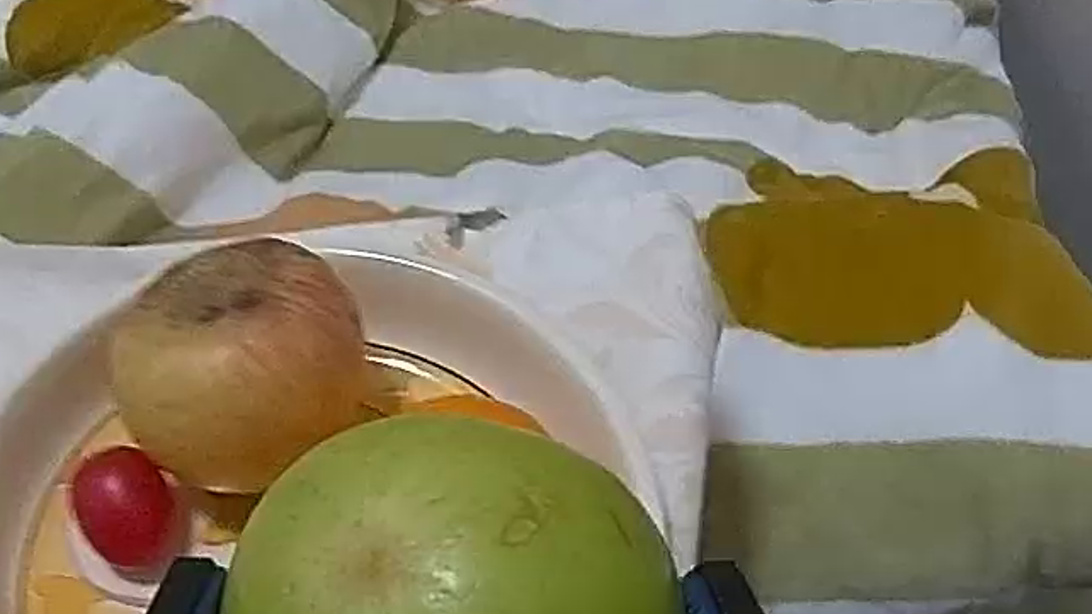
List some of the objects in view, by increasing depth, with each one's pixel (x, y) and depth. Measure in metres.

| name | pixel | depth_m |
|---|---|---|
| yellow red apple | [238, 359] | 0.261 |
| red radish | [125, 505] | 0.276 |

